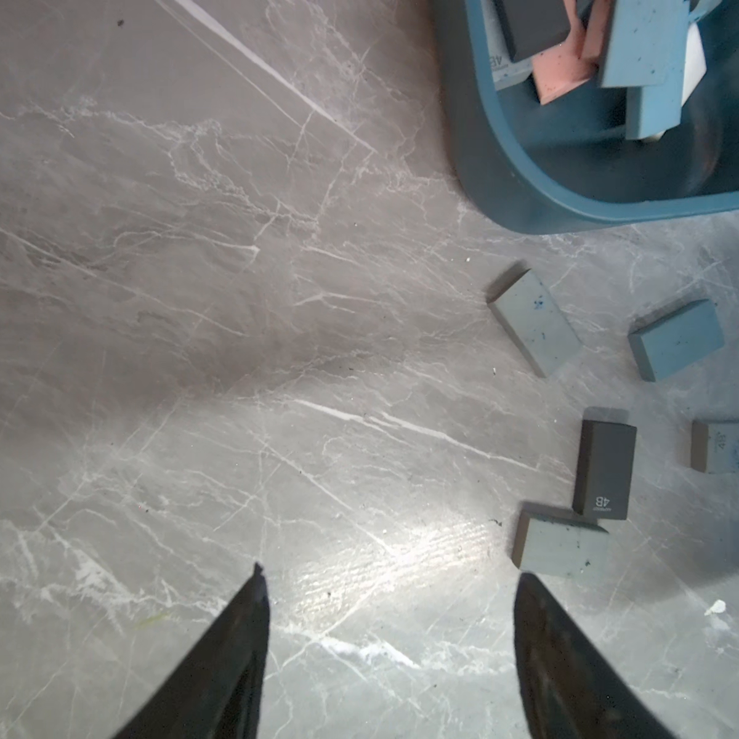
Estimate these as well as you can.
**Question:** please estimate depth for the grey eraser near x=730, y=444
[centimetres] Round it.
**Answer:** 22

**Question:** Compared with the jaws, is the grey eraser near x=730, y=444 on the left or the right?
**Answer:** right

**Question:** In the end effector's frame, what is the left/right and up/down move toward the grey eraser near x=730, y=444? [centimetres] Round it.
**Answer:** 18 right; 5 down

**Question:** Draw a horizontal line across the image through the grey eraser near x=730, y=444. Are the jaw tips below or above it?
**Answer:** below

